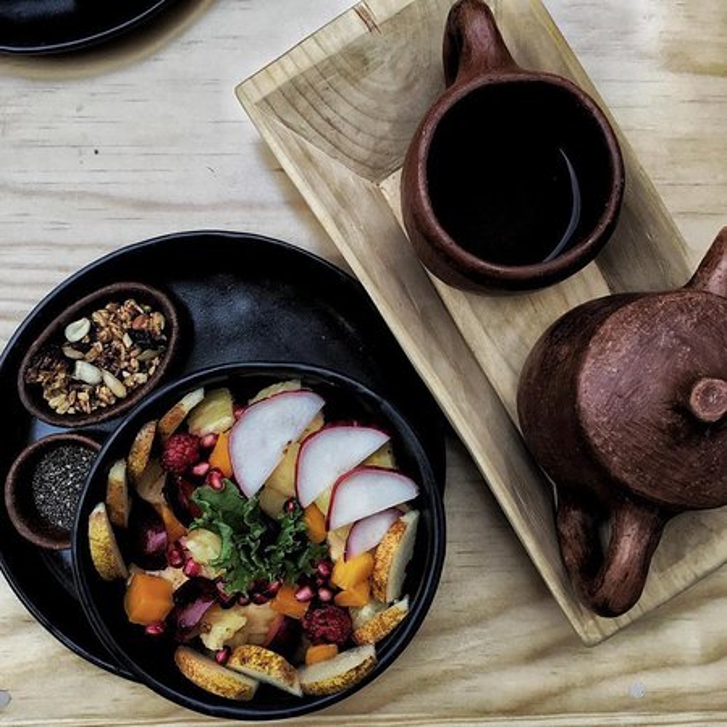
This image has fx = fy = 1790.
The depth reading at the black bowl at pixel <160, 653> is 833mm.
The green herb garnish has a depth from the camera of 808mm.
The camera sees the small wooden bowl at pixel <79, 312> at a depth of 845mm.
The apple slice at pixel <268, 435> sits 823mm from the camera.
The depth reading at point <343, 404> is 838mm.
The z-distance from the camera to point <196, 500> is 809mm.
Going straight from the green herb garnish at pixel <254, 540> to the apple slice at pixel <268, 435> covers 49mm.
